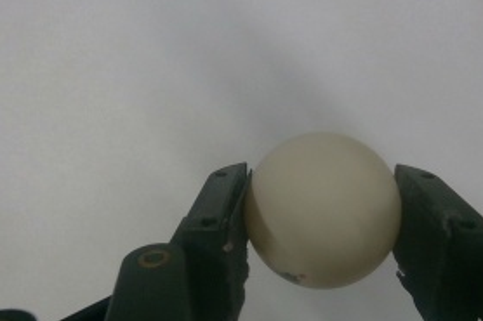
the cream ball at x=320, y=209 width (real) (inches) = 1.5
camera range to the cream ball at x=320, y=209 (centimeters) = 8.6
